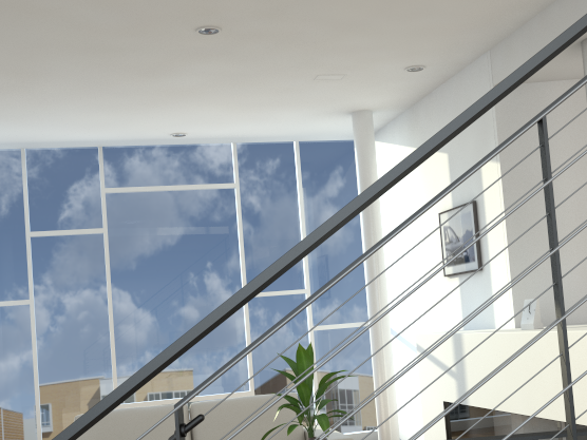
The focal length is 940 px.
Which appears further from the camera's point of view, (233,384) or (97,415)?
(233,384)

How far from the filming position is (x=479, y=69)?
5.35m

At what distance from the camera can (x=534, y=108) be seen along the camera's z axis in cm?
516

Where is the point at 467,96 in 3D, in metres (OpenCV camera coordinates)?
(1.03, -0.74, 5.55)

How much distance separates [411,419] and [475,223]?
6.56 ft

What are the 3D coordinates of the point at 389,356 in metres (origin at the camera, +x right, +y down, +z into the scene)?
(0.65, 0.93, 6.34)

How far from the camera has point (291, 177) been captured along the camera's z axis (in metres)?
7.45

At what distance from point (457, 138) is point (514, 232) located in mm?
868

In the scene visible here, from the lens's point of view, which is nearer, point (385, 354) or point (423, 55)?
point (423, 55)

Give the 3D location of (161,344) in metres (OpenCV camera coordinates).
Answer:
(-0.99, 0.94, 7.08)

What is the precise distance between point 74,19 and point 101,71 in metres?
0.85

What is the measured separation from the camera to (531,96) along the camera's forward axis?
517 cm

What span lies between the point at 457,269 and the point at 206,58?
2.02m

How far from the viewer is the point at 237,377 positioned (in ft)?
23.5

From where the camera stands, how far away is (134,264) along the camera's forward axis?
280 inches

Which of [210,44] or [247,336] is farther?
[247,336]

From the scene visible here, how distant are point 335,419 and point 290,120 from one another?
7.76 ft

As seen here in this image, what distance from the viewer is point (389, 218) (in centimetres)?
711

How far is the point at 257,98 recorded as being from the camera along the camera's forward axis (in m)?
5.98

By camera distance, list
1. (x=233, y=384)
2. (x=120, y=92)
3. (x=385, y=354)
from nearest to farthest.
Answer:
(x=120, y=92) → (x=385, y=354) → (x=233, y=384)

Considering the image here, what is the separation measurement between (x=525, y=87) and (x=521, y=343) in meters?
1.61

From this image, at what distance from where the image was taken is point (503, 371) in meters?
4.50

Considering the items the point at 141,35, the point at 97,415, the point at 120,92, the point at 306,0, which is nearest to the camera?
the point at 97,415
